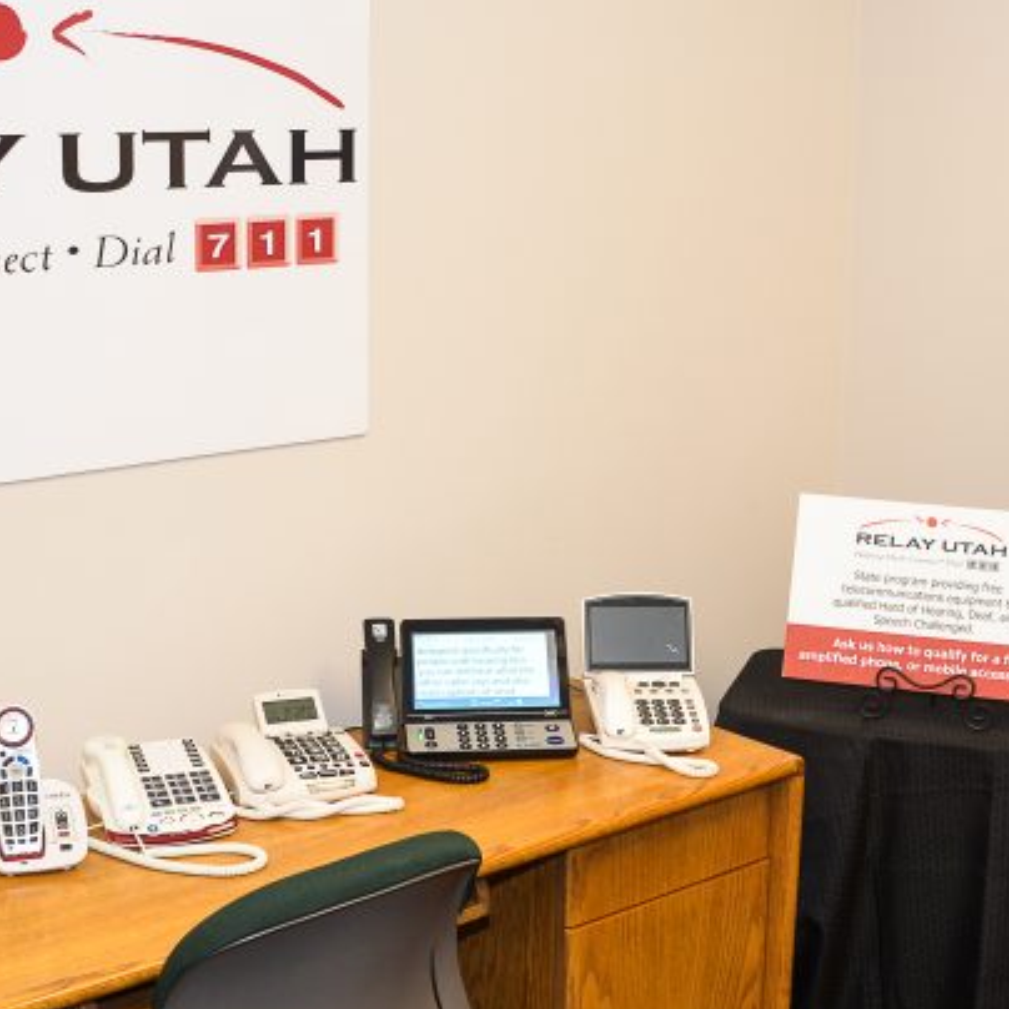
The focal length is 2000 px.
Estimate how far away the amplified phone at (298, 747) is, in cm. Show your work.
Edge pixels: (218, 740), (401, 806)
True span parallel to the image plane ≈ 28.3 cm
Span in pixels = √((401 − 218)² + (806 − 740)²) = 195 px
Depth = focal length × true span / span in pixels = 2000 × 28.3 / 195 = 290.3 cm
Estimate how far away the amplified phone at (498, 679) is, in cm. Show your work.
Edge pixels: (399, 691), (571, 691)
True span parallel to the image plane ≈ 27.0 cm
Span in pixels = 571 − 399 = 172 px
Depth = focal length × true span / span in pixels = 2000 × 27.0 / 172 = 314.0 cm
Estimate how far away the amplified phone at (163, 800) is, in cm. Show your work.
Edge pixels: (92, 850), (264, 850)
True span parallel to the image plane ≈ 23.5 cm
Span in pixels = 264 − 92 = 172 px
Depth = focal length × true span / span in pixels = 2000 × 23.5 / 172 = 273.3 cm
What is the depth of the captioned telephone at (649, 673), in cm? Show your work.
Edge pixels: (636, 592), (655, 765)
True span parallel to the image plane ≈ 28.2 cm
Span in pixels = √((655 − 636)² + (765 − 592)²) = 174 px
Depth = focal length × true span / span in pixels = 2000 × 28.2 / 174 = 324.1 cm
